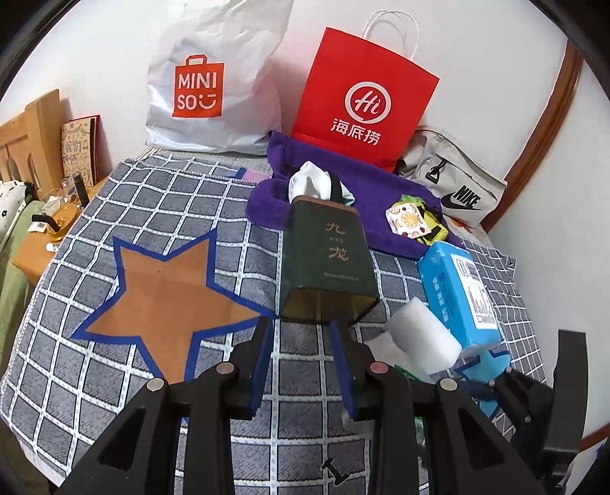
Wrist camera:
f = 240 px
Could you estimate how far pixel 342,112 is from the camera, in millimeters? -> around 355 mm
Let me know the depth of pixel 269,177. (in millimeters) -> around 360 mm
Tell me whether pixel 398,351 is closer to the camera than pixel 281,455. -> no
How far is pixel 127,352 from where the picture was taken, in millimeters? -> around 150 mm
